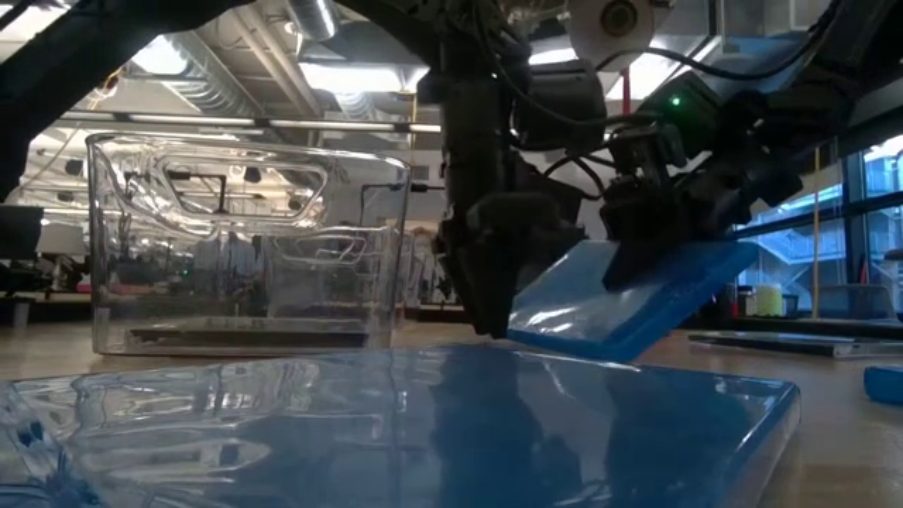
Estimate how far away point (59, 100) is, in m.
0.39
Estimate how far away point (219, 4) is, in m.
0.42
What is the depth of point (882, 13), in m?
0.39
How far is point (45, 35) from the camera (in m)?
0.37
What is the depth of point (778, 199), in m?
0.42
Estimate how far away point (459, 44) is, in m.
0.36
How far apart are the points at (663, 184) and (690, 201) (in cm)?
2.4
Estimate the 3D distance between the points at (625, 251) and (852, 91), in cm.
23.7
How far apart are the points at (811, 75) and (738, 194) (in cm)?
12.3
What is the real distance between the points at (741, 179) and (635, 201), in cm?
9.0
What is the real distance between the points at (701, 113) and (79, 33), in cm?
52.5
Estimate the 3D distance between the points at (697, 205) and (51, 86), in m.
0.53
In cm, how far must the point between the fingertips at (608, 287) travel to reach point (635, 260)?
2.8
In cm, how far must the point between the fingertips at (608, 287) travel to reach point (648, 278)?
3.1
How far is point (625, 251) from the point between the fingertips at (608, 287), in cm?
3.1
